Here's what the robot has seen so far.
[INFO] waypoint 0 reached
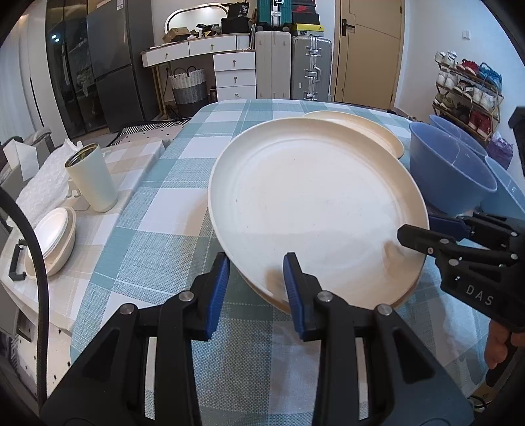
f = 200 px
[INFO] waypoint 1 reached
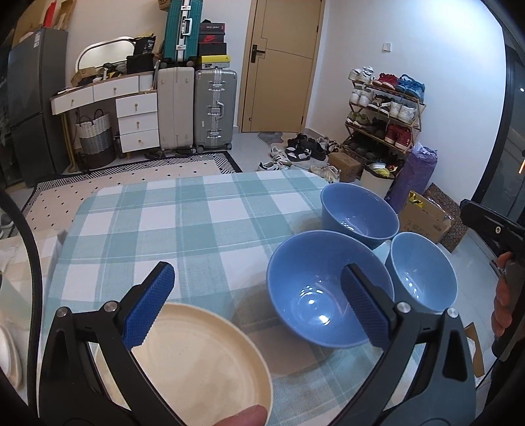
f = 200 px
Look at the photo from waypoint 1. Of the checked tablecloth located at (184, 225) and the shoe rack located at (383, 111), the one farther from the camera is the shoe rack.
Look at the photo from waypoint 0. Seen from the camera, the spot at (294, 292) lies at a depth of 8.6cm.
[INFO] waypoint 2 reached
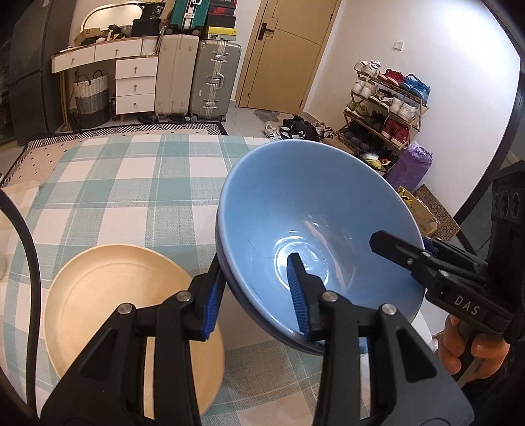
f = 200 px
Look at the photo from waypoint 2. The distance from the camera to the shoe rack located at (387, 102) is 149.2cm.
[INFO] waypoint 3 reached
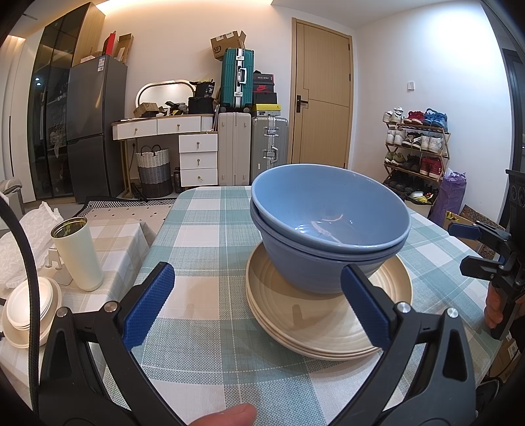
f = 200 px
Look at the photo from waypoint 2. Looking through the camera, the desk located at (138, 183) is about 38.4cm away.
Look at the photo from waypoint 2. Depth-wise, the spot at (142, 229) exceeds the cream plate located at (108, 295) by 12.1cm.
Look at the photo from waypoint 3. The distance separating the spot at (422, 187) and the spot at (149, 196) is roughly 322.8cm.
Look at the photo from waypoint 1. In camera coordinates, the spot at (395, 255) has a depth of 36.3cm.
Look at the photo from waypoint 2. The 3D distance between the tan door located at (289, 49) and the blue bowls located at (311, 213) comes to 299.7cm.
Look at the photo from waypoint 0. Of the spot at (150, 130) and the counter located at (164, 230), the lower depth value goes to the counter located at (164, 230).
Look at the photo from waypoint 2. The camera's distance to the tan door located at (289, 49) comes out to 218.9cm.
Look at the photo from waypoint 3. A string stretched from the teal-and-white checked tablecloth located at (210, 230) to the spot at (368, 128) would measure 318.9cm.
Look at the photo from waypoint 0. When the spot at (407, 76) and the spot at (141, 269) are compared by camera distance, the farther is the spot at (407, 76).
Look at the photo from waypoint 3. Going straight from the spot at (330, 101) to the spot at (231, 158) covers 192.2cm.
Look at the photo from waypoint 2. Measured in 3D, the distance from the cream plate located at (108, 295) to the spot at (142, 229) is 14.5cm.
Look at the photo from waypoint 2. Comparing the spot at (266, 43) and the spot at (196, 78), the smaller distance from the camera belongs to the spot at (196, 78).
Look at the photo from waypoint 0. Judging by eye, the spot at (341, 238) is 17.4cm from the camera.
